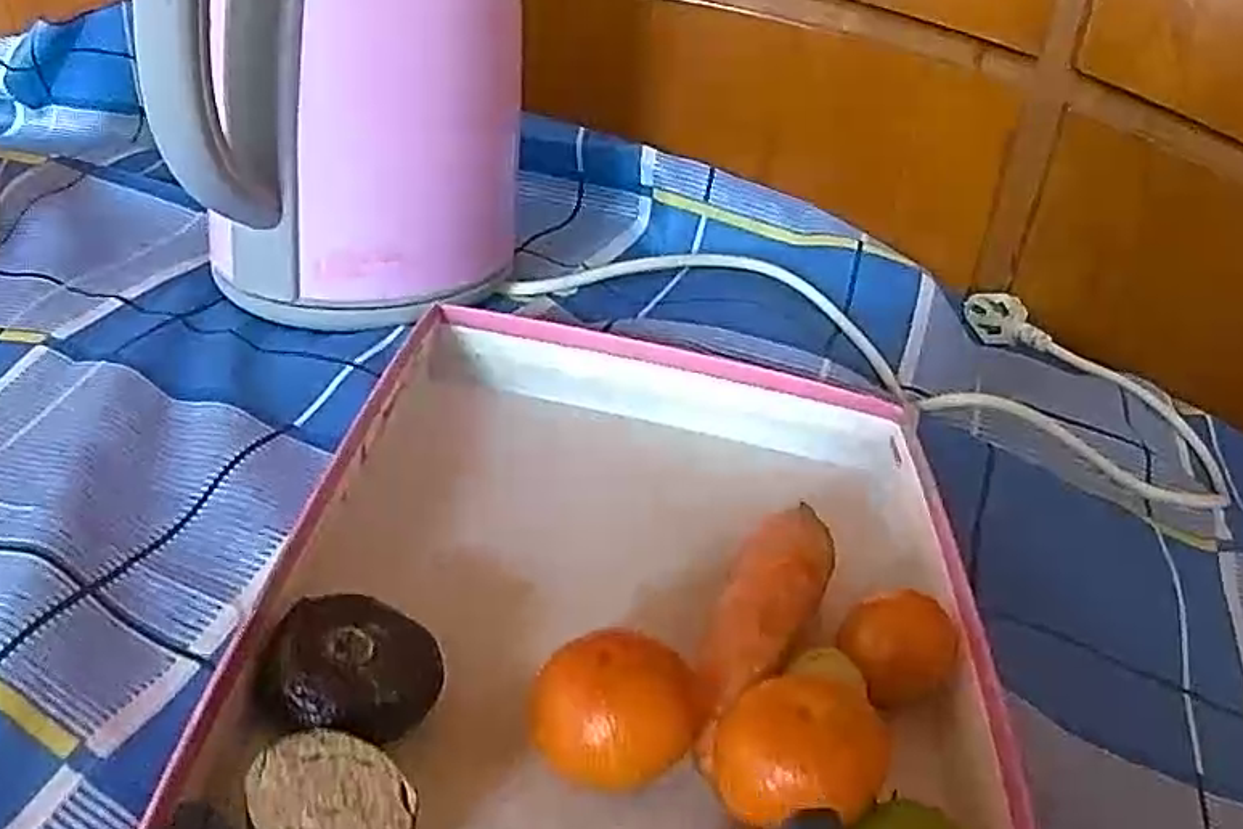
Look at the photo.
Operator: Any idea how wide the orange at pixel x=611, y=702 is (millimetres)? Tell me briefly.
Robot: Probably around 38 mm.
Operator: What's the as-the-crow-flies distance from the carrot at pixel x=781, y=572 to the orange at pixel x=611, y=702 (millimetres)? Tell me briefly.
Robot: Somewhere around 79 mm.
